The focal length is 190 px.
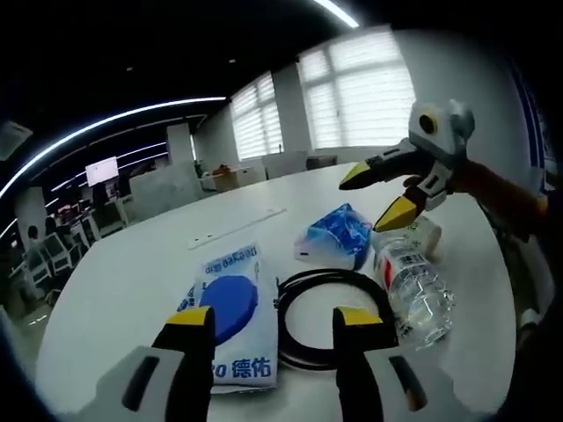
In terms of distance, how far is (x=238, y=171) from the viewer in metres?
3.21

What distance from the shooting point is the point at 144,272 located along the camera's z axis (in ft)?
0.99

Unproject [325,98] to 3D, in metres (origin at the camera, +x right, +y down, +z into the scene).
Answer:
(0.680, -1.838, 2.202)

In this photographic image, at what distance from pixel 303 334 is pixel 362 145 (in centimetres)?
248.9

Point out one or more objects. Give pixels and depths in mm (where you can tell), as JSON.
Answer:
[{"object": "crumpled blue bag", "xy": [339, 233], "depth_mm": 252}, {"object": "clear plastic bottle", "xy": [413, 287]}, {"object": "black cable coil", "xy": [330, 317]}, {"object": "white table", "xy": [115, 281]}, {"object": "thin white strip", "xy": [237, 226], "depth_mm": 468}]

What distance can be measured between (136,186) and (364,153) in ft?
7.98

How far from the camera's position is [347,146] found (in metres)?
2.27

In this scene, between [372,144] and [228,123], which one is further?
[228,123]

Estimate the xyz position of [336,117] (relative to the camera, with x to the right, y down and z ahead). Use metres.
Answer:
(0.814, -1.495, 2.212)

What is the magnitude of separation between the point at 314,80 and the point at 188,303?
10.167 feet

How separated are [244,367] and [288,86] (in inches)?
135.48

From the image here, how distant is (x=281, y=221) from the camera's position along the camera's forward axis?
0.46 meters

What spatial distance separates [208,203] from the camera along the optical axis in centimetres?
81.1

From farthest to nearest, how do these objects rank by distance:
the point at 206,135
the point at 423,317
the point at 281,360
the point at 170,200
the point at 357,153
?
the point at 206,135
the point at 357,153
the point at 170,200
the point at 281,360
the point at 423,317

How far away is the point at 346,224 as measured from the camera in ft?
0.87

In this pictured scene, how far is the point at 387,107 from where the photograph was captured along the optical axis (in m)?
1.63

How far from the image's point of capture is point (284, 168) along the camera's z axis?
1742 mm

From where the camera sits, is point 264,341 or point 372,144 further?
point 372,144
